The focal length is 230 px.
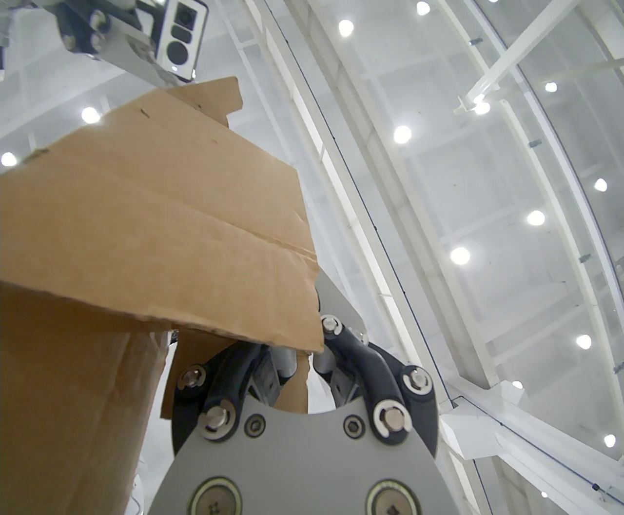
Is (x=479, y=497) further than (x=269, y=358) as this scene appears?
Yes

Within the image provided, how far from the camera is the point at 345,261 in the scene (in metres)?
5.497

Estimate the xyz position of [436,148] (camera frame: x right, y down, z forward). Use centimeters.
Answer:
(284.2, -245.2, 485.2)

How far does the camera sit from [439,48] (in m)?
4.582

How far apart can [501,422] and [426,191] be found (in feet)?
14.447

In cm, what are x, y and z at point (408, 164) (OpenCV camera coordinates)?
(223.5, -210.4, 487.5)

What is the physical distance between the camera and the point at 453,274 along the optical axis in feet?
14.959

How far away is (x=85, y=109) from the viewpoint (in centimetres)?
525.4

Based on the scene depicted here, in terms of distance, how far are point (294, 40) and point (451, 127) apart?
12.852 ft

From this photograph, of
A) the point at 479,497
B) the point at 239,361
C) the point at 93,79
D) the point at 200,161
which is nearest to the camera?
the point at 239,361

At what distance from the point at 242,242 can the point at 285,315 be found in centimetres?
3.0

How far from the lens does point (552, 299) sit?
185.05 inches

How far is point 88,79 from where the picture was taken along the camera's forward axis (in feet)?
16.584

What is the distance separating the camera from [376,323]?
5239 mm

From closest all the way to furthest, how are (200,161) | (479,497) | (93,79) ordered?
(200,161) < (479,497) < (93,79)

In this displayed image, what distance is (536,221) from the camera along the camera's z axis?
4.468 m

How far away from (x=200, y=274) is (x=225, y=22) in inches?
326.40

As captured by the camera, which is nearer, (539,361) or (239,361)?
(239,361)

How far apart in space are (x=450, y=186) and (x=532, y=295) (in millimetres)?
3013

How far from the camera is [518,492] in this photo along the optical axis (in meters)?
3.988

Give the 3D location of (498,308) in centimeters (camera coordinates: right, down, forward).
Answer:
(424.2, 96.6, 487.3)

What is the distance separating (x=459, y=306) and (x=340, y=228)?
9.661ft
